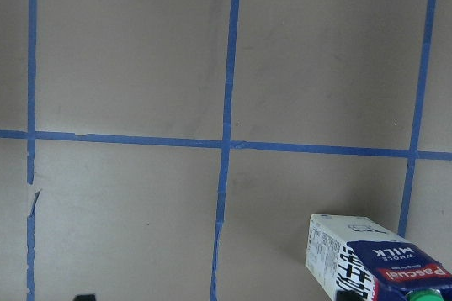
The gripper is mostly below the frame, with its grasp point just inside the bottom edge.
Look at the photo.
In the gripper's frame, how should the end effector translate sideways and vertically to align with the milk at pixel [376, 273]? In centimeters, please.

15.8 cm right / 6.4 cm down

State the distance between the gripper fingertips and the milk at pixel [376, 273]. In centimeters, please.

25.0 cm

